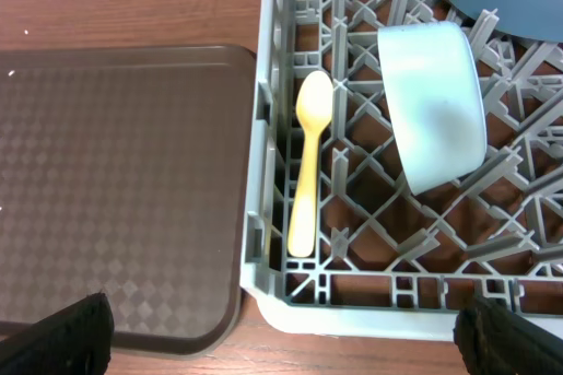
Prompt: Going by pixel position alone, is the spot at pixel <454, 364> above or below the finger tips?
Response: below

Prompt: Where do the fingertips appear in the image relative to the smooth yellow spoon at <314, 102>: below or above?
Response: below

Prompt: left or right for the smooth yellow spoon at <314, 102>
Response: right

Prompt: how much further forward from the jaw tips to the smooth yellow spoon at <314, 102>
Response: 0.233m

